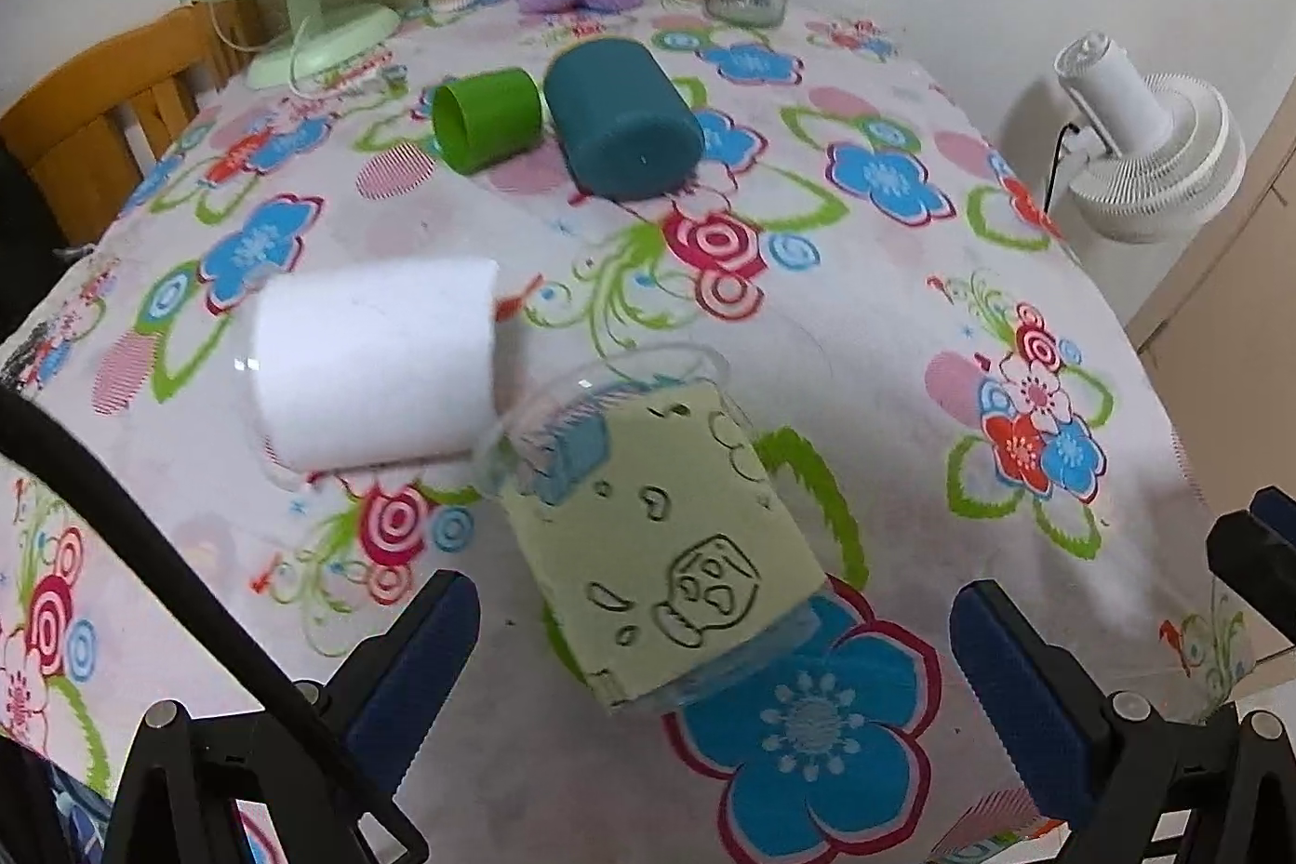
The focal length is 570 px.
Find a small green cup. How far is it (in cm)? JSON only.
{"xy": [485, 119], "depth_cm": 25.0}
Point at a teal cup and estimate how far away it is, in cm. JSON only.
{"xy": [622, 124], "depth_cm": 23.1}
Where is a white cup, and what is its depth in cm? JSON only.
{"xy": [376, 361], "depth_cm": 14.1}
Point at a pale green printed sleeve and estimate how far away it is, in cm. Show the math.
Position in the image: (650, 524)
Endpoints: (586, 408), (721, 657)
Size in pixels = sqrt((721 - 586)^2 + (657 - 408)^2) = 283 px
True size ≈ 6.0 cm
Depth = focal length * true size / size in pixels = 570 * 6.0 / 283 = 12.1 cm
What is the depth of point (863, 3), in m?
0.549
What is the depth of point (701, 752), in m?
0.145
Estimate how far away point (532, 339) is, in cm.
21.9
